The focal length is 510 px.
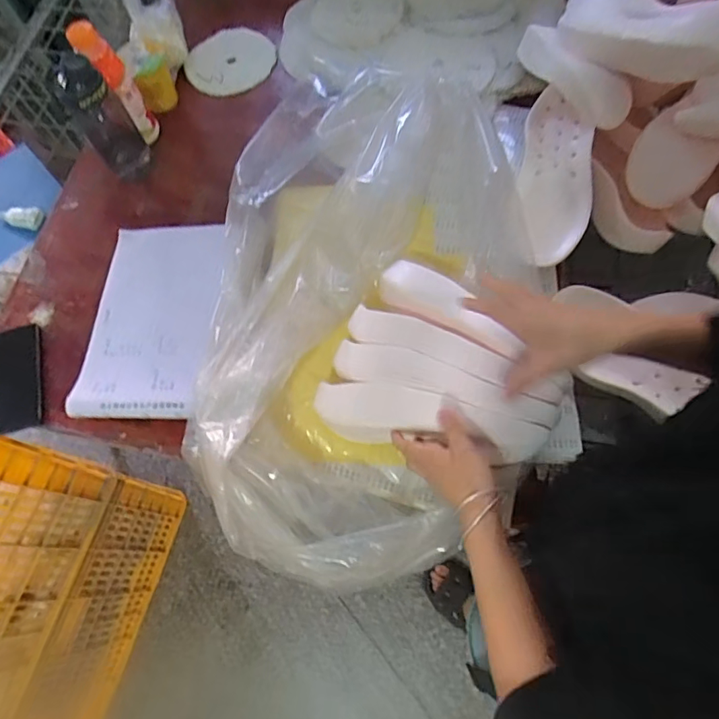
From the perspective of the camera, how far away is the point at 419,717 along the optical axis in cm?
132.6

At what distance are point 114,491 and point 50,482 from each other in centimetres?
22.8

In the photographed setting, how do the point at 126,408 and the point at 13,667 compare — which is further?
the point at 13,667

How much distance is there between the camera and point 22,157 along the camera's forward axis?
0.914m

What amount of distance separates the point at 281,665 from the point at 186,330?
3.593 ft

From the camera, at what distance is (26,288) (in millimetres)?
815

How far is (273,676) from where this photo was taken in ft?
4.556

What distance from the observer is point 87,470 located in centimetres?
105.7

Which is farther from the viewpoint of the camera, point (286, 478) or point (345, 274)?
point (345, 274)

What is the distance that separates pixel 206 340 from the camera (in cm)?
73.1

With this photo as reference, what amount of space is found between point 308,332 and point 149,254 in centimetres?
34.3

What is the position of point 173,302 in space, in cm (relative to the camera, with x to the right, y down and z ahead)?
(-28.4, -8.7, 77.2)

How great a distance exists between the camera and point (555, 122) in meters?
0.790

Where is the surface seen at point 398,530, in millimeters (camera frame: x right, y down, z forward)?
(45, 194, 572)

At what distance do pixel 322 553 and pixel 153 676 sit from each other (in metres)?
1.160

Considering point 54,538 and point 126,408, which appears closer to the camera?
point 126,408

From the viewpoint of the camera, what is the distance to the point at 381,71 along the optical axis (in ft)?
3.036

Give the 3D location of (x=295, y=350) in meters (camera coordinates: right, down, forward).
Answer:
(-0.080, -0.011, 0.633)

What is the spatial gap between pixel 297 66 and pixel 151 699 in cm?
159.4

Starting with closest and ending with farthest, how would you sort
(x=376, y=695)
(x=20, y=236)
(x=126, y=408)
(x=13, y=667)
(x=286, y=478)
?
(x=286, y=478)
(x=126, y=408)
(x=20, y=236)
(x=13, y=667)
(x=376, y=695)

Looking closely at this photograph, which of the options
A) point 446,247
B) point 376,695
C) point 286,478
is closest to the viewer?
point 286,478

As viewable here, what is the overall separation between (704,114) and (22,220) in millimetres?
1084

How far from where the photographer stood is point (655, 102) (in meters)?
0.811
